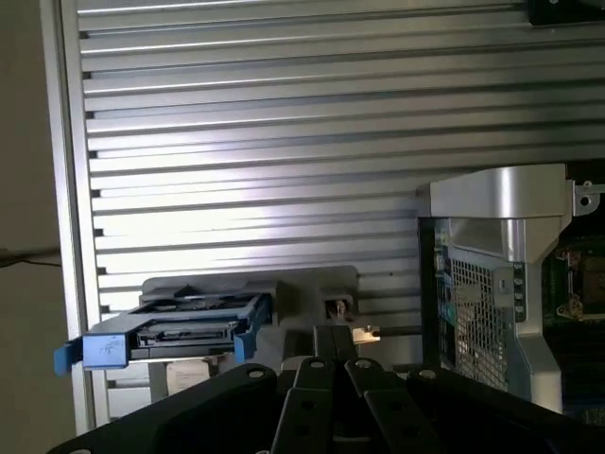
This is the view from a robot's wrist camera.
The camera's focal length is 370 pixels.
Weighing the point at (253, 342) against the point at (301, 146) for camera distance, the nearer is the point at (253, 342).
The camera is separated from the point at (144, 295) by 347 mm.
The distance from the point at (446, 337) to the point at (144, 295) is 285 mm.
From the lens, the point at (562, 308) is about 360 mm away.
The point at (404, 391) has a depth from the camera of 90 mm.
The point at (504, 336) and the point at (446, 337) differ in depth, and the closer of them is the point at (504, 336).
